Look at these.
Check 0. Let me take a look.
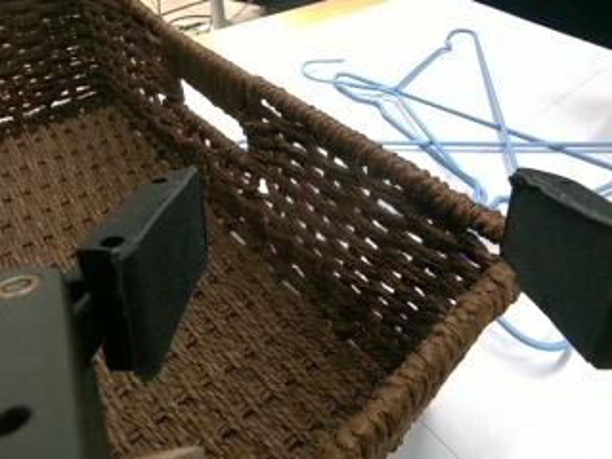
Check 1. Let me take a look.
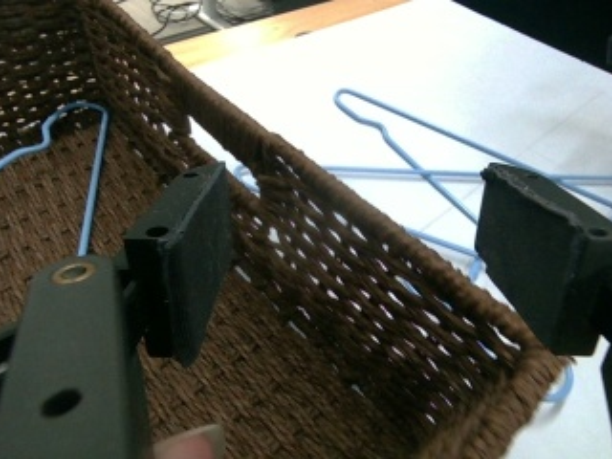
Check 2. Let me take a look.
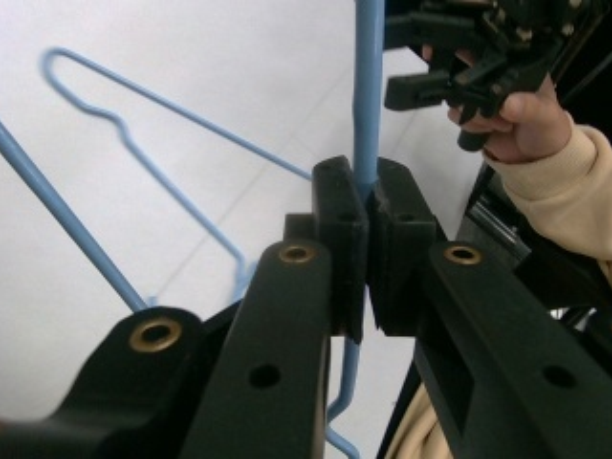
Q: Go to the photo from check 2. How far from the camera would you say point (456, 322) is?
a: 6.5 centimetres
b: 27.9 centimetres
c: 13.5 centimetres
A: a: 6.5 centimetres
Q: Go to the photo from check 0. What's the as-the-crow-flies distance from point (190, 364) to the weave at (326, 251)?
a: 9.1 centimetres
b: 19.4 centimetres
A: a: 9.1 centimetres
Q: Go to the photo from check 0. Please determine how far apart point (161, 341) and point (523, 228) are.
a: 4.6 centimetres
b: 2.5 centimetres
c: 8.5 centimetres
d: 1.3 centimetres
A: c: 8.5 centimetres
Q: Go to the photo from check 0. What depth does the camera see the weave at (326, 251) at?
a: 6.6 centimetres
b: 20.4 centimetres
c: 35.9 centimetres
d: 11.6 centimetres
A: b: 20.4 centimetres
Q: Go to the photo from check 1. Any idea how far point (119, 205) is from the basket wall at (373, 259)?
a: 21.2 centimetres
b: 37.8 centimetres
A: a: 21.2 centimetres
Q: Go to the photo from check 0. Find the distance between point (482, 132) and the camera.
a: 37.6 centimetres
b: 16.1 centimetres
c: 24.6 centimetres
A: a: 37.6 centimetres
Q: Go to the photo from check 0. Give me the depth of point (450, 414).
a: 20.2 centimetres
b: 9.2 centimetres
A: a: 20.2 centimetres
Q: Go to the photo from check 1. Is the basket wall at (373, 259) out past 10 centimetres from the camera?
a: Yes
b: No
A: a: Yes
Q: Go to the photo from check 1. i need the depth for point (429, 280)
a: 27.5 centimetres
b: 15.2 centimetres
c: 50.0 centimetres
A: b: 15.2 centimetres
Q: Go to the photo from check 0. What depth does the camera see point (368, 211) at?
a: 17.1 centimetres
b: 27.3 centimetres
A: a: 17.1 centimetres
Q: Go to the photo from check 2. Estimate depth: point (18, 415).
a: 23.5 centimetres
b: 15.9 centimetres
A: a: 23.5 centimetres
